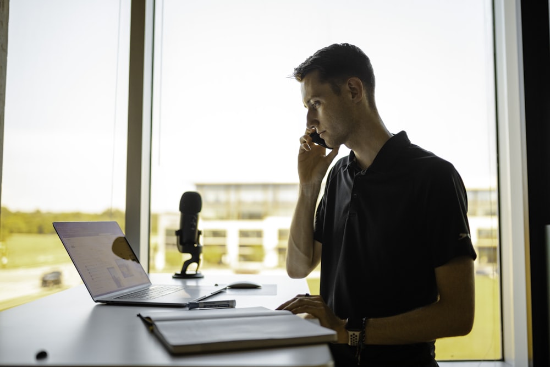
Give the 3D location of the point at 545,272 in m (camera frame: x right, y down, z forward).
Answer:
(1.39, 0.45, 2.23)

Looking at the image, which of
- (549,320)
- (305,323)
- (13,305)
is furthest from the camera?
(549,320)

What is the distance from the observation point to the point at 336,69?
1.58 metres

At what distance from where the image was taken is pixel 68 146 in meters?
1.91

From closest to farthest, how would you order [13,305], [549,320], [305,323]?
1. [305,323]
2. [13,305]
3. [549,320]

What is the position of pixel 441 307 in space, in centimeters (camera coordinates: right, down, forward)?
(45, 34, 118)

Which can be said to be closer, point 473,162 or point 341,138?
point 341,138

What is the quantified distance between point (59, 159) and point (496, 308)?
231 cm

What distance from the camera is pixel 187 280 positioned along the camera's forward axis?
185 centimetres

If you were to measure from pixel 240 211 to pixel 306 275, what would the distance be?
2.58ft

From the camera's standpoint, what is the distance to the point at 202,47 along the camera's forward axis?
98.9 inches

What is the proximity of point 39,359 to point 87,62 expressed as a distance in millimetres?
1674

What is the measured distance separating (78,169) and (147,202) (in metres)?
0.46

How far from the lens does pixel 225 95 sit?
2.47 metres

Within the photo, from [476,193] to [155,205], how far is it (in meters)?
1.78

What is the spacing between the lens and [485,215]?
2391 millimetres

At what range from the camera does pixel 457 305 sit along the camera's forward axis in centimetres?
117

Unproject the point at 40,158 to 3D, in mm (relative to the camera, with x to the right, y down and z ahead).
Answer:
(-915, -99, 1697)

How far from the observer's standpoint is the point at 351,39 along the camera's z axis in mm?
2439

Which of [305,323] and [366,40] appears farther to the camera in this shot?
[366,40]

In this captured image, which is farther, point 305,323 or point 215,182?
point 215,182

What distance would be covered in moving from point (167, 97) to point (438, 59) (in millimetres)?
1544

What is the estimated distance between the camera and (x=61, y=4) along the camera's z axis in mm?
1869
